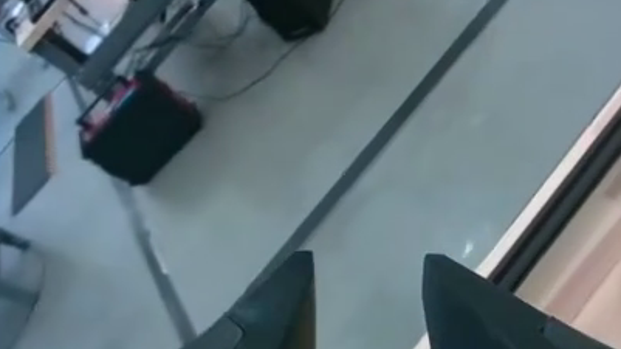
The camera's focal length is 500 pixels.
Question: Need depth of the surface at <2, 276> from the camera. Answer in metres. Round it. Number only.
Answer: 3.2

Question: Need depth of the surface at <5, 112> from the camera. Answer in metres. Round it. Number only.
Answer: 5.2

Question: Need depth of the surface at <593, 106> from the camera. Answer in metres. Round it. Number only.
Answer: 1.4

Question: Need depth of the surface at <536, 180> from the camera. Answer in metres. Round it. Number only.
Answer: 1.4

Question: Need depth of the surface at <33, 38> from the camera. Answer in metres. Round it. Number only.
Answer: 2.3

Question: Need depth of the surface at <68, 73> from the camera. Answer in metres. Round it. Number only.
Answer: 2.6

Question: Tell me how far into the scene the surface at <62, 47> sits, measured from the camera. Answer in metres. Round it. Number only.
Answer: 2.6

